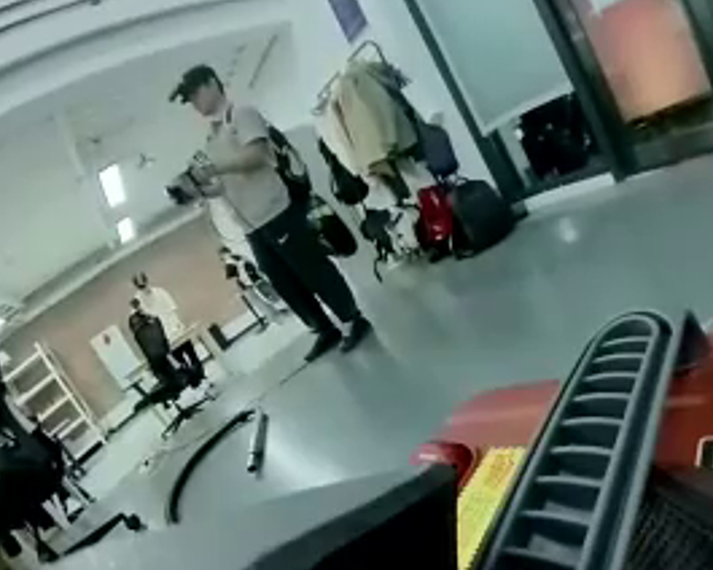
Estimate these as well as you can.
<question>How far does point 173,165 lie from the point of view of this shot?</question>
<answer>5.92 m</answer>
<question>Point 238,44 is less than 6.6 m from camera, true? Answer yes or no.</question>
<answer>Yes</answer>
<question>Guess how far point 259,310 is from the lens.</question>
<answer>7.76 m</answer>
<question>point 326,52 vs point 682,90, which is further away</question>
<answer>Point 326,52</answer>
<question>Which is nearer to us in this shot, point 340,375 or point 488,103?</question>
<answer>Point 340,375</answer>
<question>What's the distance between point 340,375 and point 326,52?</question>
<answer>2.68 m</answer>
